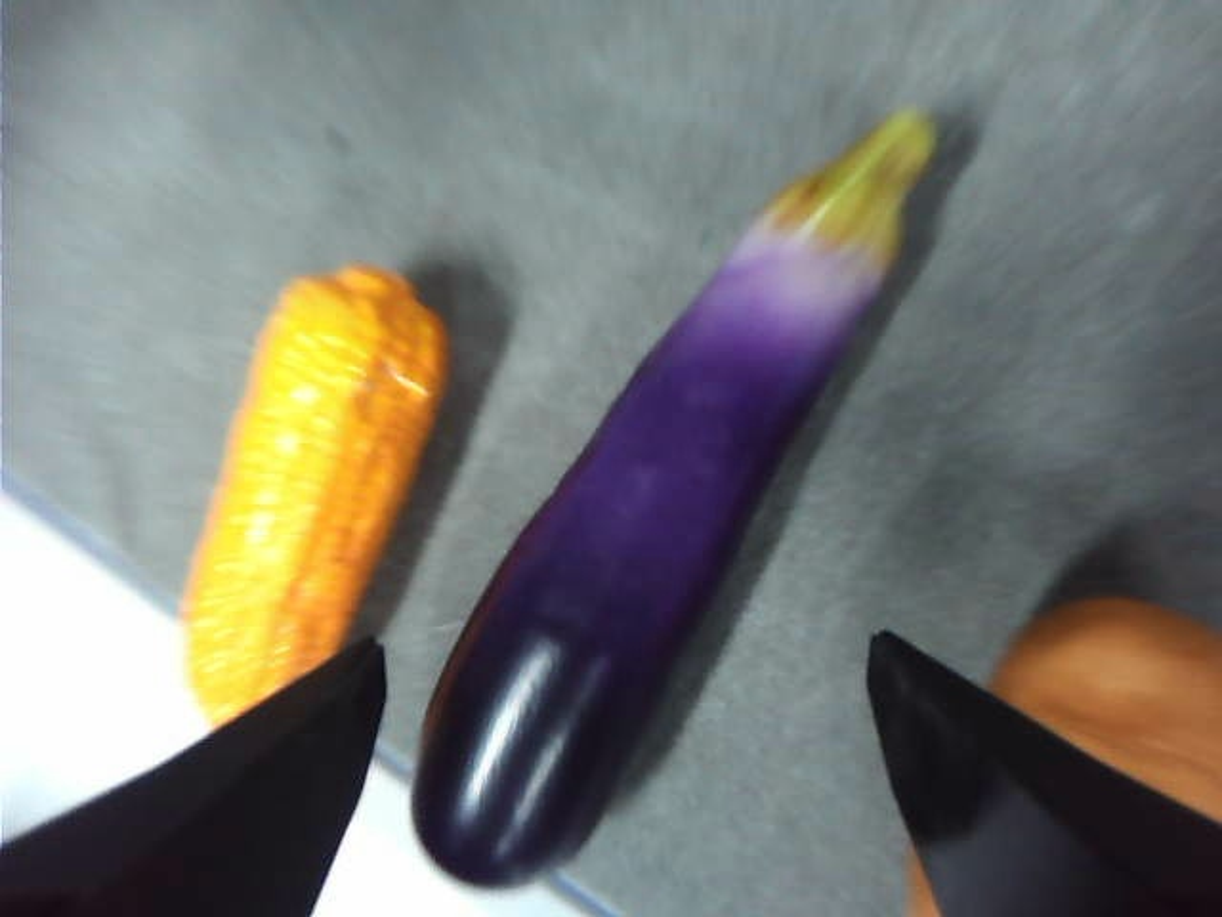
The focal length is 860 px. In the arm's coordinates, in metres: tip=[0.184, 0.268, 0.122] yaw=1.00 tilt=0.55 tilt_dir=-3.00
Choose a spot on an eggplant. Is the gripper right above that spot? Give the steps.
Eggplant: at (659, 514)
Going straight down, the gripper lands at: (773, 589)
Error right in the picture ≈ -0.017 m
Error up in the picture ≈ 0.019 m
Picture right, in the arm's axes = (cos(yaw), sin(yaw)) = (cos(1.00), sin(1.00)) = (0.540, 0.841)
Picture up, in the arm's axes = (-sin(yaw), cos(yaw)) = (-0.841, 0.540)
Move = error right × picture right + error up × picture up = -0.017 × (0.540, 0.841) + 0.019 × (-0.841, 0.540) = (-0.025, -0.004) m
Goal = tip + move = (0.184, 0.268) + (-0.025, -0.004) = (0.159, 0.264) m
Length of the move = √((-0.025)² + (-0.004)²) = 0.025 m
Lined up (within 0.02 m)? 0.025 ≥ 0.02, so no
